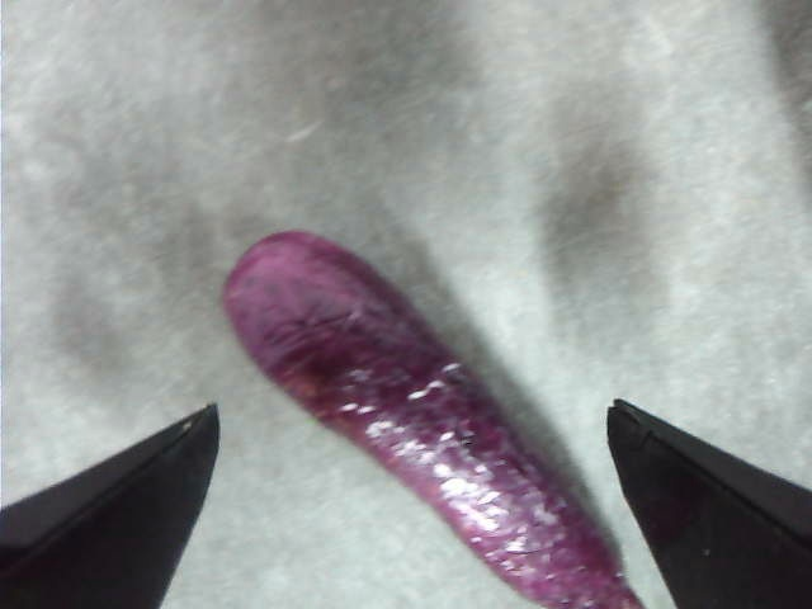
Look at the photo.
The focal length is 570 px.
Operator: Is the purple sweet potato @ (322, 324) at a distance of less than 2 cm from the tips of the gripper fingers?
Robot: no
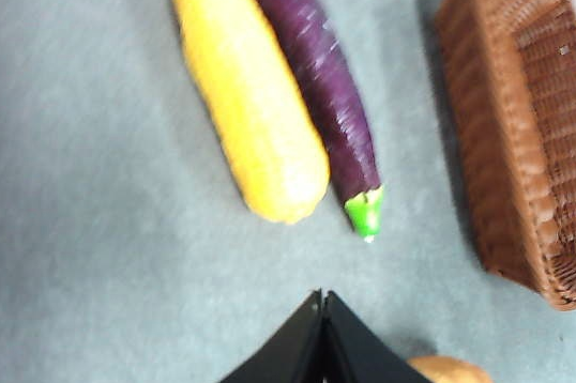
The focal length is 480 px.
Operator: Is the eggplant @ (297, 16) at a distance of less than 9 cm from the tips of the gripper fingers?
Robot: no
